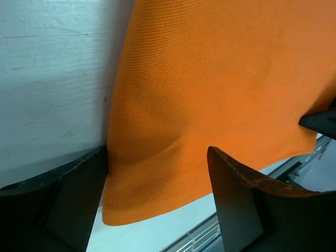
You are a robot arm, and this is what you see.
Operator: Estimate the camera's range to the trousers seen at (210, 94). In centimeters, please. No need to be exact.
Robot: ~16 cm
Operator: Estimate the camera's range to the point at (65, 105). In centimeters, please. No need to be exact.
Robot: ~12 cm
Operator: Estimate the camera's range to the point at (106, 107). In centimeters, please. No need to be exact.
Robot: ~13 cm
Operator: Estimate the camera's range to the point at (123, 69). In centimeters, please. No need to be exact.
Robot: ~12 cm
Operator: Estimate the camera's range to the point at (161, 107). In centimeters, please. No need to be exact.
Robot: ~13 cm
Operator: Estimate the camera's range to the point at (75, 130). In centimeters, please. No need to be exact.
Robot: ~13 cm
